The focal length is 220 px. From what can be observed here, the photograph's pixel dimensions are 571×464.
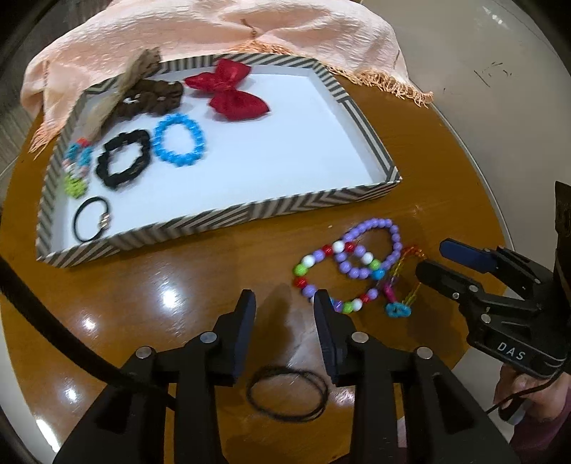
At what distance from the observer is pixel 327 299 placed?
4.18 inches

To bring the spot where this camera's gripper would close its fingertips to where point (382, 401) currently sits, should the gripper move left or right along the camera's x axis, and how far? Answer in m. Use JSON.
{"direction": "right", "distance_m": 0.028}

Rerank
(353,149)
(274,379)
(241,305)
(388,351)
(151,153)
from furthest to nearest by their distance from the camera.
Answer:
(353,149) > (151,153) > (274,379) > (241,305) > (388,351)

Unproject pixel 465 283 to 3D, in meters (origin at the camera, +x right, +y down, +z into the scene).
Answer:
(0.119, 0.029, 0.106)

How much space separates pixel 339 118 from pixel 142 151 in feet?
0.74

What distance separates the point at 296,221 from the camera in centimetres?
18.3

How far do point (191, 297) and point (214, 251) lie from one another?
39 millimetres

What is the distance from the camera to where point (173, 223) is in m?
0.12

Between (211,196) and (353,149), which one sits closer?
(211,196)

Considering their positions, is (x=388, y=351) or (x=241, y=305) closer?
(x=388, y=351)

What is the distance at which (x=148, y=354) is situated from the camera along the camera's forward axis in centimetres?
6.2

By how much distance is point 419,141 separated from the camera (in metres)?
0.29

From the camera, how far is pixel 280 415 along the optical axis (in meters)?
0.13

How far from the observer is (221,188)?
174 mm

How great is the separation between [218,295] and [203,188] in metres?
0.09

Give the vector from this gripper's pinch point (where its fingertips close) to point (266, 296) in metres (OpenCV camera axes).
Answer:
(-0.014, 0.007, 0.028)

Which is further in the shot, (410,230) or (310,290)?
(410,230)

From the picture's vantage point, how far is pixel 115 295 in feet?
0.42

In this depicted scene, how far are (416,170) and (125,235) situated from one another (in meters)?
0.33

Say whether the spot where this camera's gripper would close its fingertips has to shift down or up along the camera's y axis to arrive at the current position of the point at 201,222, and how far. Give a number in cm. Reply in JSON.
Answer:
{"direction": "up", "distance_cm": 4.6}

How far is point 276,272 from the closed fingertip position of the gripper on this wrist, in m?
0.04

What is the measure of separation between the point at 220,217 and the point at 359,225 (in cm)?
12.1

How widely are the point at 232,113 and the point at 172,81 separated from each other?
122 millimetres

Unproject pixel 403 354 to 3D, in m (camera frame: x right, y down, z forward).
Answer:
(0.047, 0.046, 0.070)

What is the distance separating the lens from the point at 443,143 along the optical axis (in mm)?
315

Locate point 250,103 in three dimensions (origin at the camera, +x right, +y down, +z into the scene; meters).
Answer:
(-0.037, -0.142, 0.196)

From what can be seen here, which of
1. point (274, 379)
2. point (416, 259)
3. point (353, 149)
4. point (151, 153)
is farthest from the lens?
point (353, 149)
